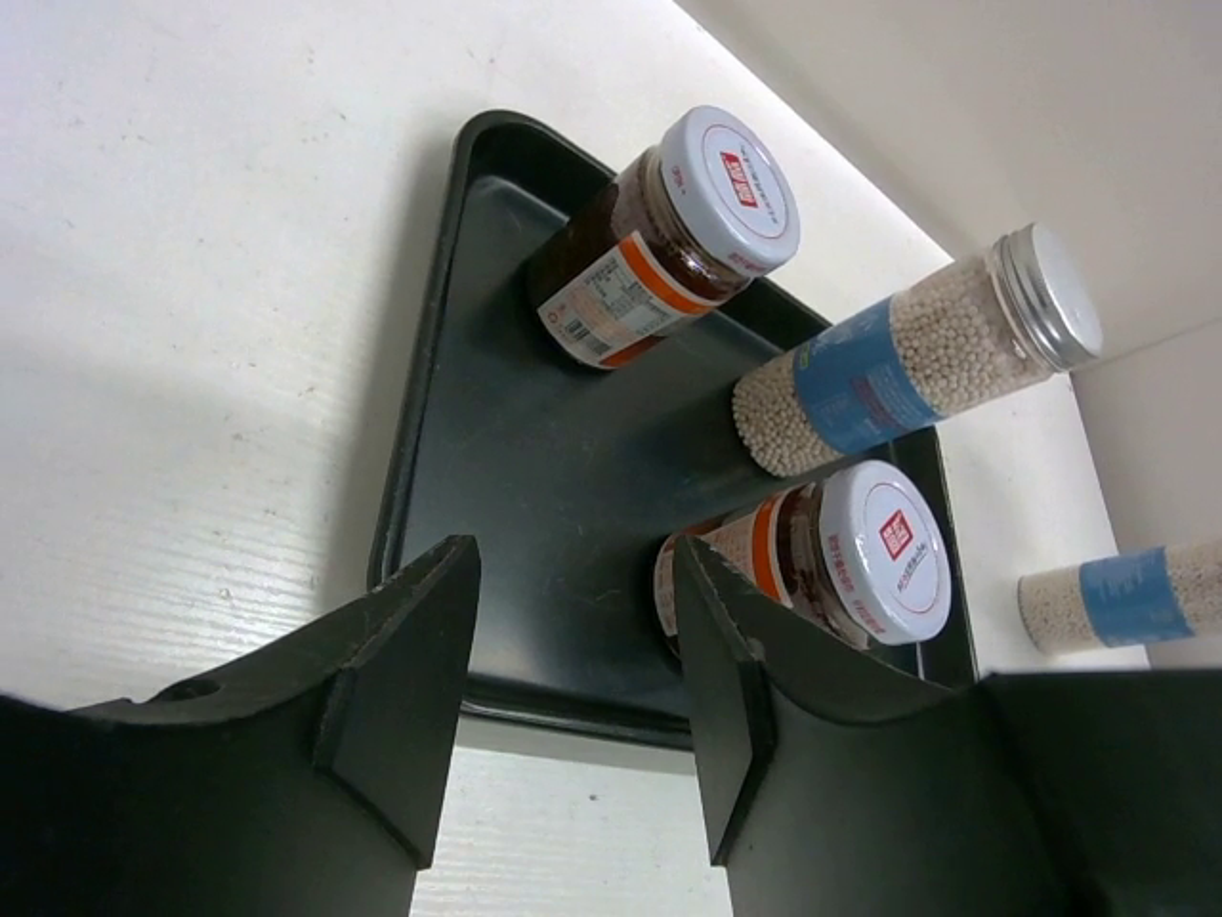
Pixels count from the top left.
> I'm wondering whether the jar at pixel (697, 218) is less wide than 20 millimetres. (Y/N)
N
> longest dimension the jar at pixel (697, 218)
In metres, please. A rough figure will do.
0.10 metres
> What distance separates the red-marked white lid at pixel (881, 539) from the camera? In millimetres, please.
237 millimetres
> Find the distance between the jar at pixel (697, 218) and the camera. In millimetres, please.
241 millimetres
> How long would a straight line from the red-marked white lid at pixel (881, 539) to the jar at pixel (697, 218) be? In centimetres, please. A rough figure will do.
12 centimetres
